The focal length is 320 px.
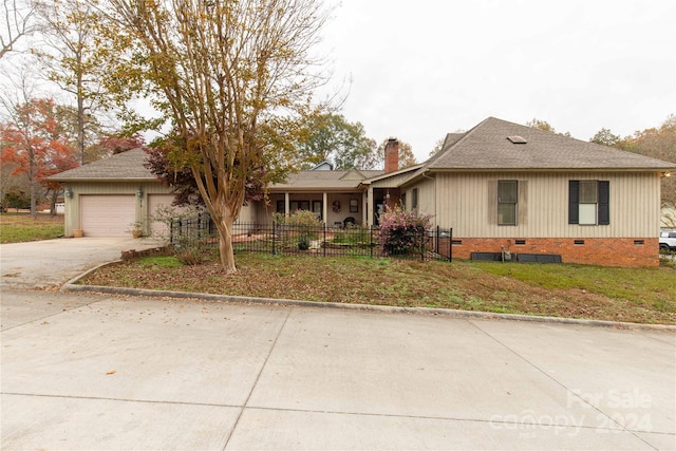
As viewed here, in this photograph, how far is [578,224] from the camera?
37.1 feet

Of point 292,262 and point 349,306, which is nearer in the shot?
point 349,306

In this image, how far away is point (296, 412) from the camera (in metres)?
2.70

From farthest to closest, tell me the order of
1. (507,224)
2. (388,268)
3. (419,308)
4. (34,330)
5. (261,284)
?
1. (507,224)
2. (388,268)
3. (261,284)
4. (419,308)
5. (34,330)

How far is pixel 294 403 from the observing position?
282 cm

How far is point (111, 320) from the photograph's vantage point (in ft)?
15.7

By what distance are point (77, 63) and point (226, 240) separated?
4.70m

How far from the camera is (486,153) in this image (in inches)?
461

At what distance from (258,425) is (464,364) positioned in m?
2.45

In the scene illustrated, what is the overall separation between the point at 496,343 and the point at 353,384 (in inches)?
97.0

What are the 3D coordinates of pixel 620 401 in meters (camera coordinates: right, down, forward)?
(2.71, 1.69, 3.11)

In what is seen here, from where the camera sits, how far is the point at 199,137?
7.14 metres

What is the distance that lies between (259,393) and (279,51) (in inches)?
277

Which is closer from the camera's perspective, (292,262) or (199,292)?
(199,292)

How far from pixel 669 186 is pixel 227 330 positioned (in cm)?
3270

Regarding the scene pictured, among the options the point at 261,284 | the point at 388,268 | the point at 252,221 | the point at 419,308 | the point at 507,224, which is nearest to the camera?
the point at 419,308

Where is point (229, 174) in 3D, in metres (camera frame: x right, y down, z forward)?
(-2.65, -1.24, 7.91)

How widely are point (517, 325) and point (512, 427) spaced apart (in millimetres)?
3243

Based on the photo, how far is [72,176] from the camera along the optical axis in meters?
15.1

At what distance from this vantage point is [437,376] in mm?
3461

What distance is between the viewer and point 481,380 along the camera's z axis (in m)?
3.41

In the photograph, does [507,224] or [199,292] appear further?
[507,224]

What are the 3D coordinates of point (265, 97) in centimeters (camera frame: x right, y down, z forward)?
(-168, -297, 752)
